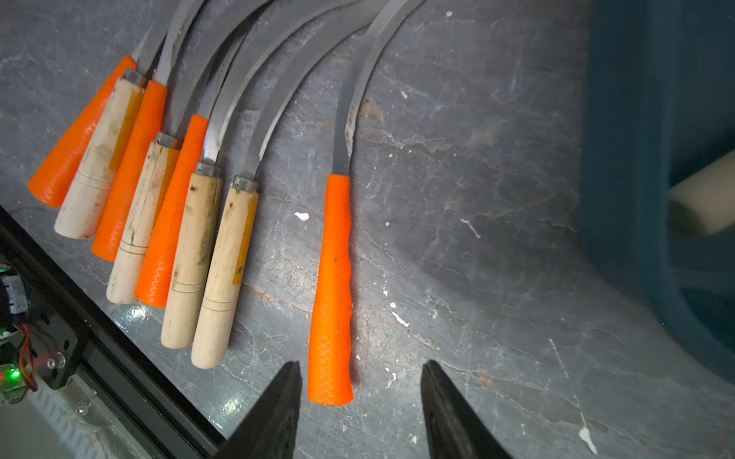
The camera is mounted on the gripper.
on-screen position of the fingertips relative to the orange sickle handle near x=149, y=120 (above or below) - Below
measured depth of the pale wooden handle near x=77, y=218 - 20.6 cm
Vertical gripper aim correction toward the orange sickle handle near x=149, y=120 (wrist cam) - Up
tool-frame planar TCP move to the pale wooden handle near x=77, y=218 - Left: 22.9 cm; up: 0.3 cm
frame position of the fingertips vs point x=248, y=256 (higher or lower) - Lower
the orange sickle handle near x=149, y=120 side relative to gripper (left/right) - Left
